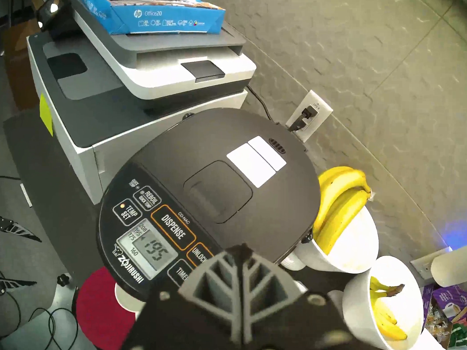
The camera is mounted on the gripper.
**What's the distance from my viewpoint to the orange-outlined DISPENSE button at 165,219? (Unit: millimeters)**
192 mm

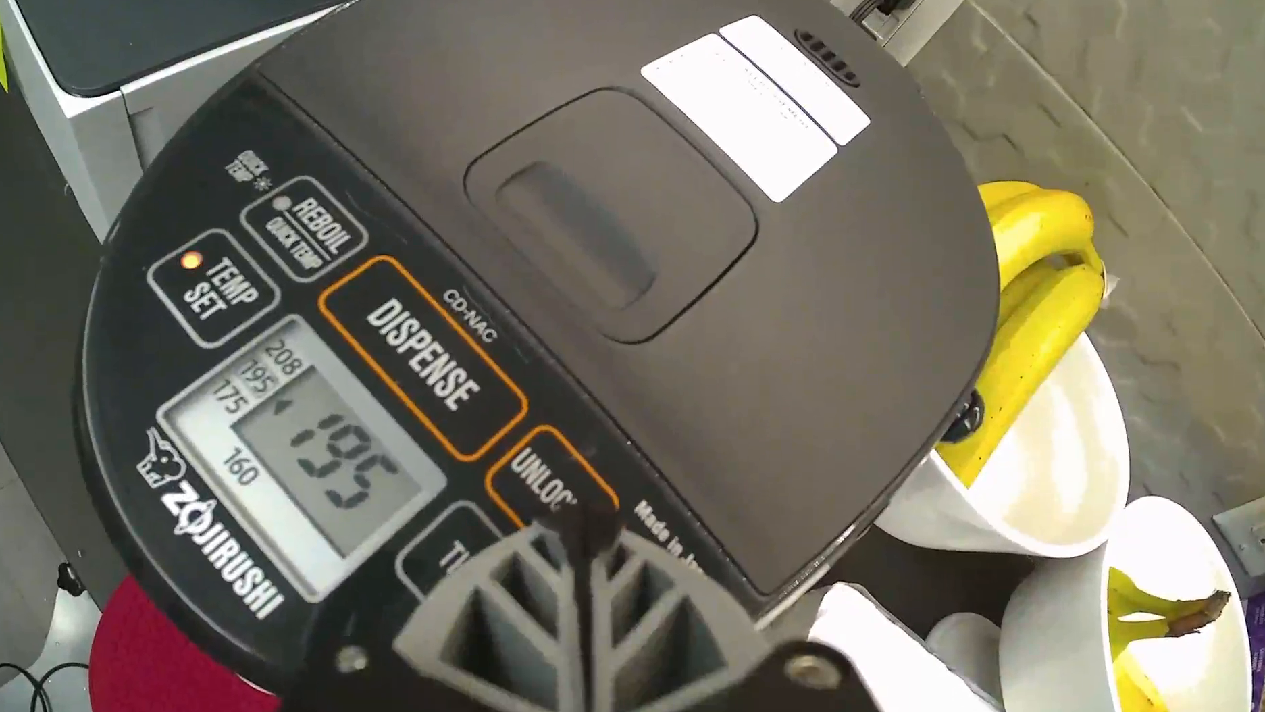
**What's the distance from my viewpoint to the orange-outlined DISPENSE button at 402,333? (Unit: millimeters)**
126 mm

